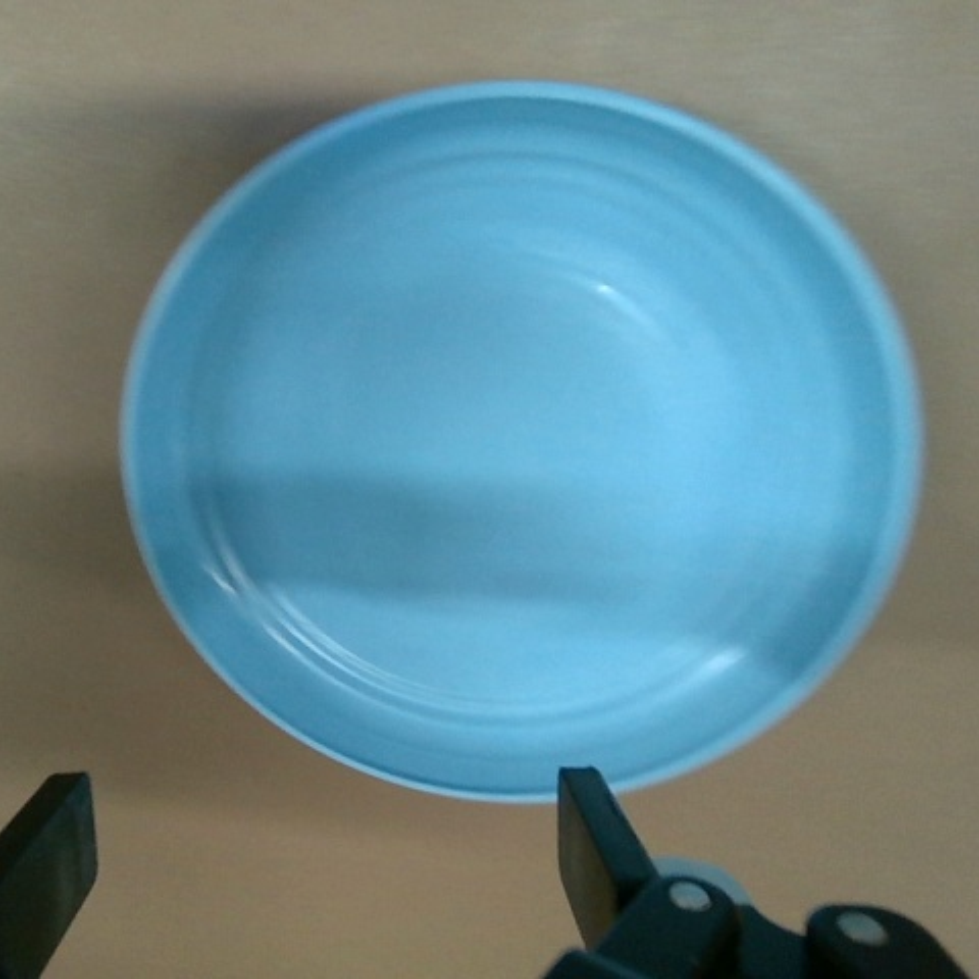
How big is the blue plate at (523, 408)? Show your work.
True size ~ 19.4 cm
Opposite edges: (123, 441), (918, 441)
Apparent size = 918 - 123 = 795 px
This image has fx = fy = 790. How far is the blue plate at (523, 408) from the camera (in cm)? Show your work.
Distance from the camera = focal length * true size / apparent size = 790 * 19.4 / 795 = 19.3 cm
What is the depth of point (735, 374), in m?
0.198
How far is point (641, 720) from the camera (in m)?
0.235
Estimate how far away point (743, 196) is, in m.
0.172
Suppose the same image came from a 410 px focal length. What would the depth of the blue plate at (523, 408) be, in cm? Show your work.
Distance from the camera = focal length * true size / apparent size = 410 * 19.4 / 795 = 10.0 cm
